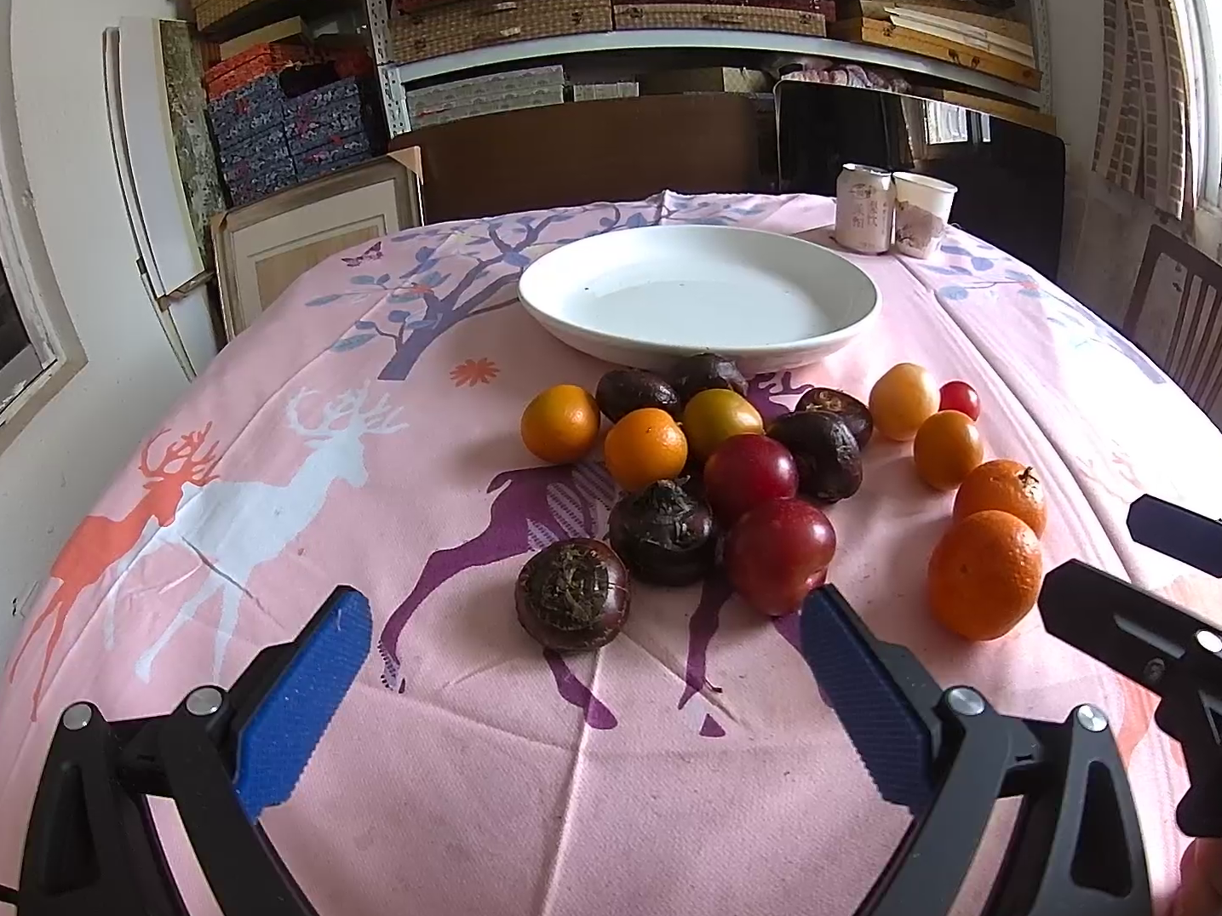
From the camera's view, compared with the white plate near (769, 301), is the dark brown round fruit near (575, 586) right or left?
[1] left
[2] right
1
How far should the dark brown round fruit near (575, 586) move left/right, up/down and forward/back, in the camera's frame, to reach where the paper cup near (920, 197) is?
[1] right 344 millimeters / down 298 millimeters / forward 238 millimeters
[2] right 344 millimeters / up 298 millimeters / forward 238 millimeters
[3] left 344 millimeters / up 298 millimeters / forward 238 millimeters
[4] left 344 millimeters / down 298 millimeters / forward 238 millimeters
2
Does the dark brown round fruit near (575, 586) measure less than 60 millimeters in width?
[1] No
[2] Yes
2
